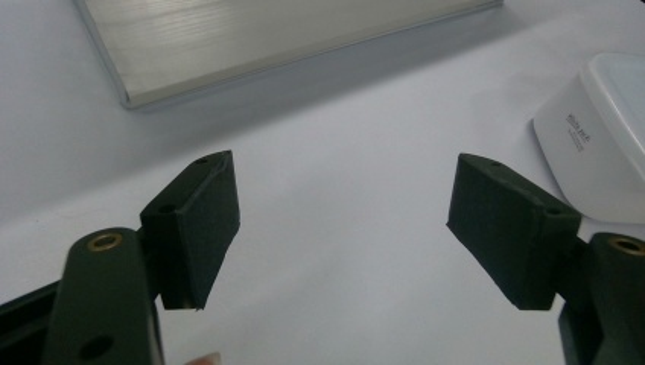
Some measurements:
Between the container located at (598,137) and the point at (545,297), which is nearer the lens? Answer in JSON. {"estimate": "point at (545,297)"}
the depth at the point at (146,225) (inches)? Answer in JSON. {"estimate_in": 2.8}
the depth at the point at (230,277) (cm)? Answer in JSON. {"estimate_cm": 17.0}
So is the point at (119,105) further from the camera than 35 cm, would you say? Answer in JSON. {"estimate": false}
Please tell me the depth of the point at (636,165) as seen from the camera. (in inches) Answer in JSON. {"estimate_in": 7.4}
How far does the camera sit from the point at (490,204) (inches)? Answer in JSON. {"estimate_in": 3.5}
